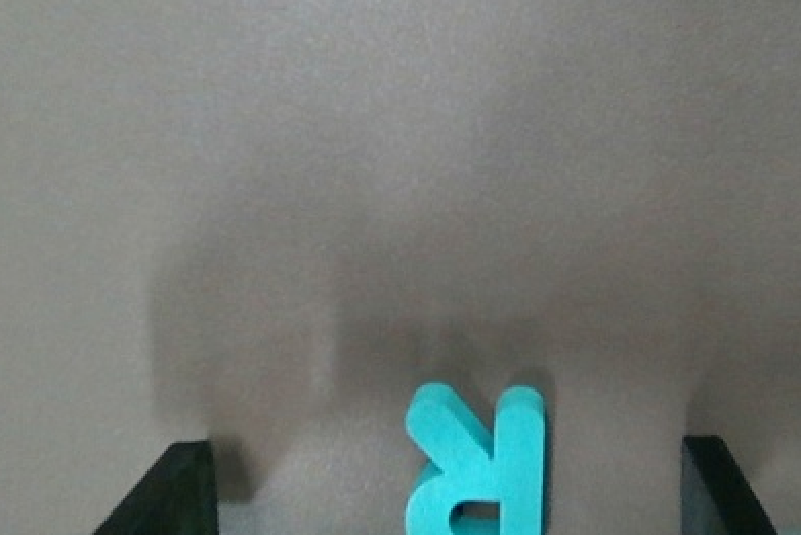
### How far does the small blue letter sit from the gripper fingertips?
about 0.021 m

